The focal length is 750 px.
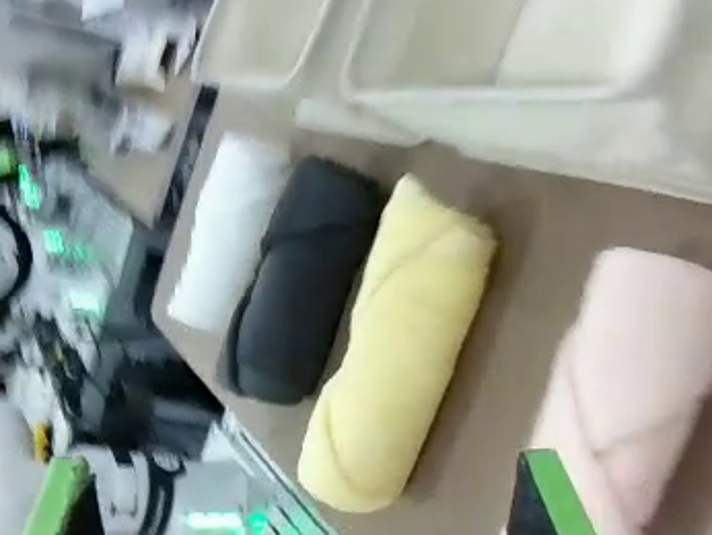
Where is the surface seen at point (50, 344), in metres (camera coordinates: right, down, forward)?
(-1.028, 0.259, 2.360)

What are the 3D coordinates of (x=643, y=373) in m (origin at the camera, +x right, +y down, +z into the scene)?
(0.131, 0.048, 0.320)

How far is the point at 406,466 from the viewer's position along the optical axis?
0.501 m

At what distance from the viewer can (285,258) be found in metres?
0.607

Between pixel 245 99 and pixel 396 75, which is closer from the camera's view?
pixel 396 75

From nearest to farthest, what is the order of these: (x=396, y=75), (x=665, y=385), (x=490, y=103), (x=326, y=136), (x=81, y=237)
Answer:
(x=665, y=385)
(x=490, y=103)
(x=396, y=75)
(x=326, y=136)
(x=81, y=237)

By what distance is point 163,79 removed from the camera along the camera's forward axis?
2120 millimetres

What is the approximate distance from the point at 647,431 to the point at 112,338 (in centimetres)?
187.8

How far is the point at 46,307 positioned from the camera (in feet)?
6.400

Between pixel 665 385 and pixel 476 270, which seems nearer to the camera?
pixel 665 385

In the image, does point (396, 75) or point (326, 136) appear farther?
point (326, 136)

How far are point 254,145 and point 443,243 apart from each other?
1.209ft

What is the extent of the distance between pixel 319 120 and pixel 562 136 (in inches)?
16.91

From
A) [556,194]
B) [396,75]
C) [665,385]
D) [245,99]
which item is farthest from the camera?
[245,99]

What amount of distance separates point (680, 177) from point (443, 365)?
0.204 metres

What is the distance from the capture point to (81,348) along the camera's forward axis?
198.3 cm

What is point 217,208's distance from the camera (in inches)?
30.46

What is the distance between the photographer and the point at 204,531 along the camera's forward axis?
0.945 m

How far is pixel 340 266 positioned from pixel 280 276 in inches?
2.02

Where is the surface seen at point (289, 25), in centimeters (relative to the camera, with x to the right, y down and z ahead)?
(-7.2, -26.6, 78.8)

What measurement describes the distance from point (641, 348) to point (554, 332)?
12.6 centimetres

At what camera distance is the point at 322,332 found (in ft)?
2.062

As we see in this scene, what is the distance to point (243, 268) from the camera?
78.1 cm
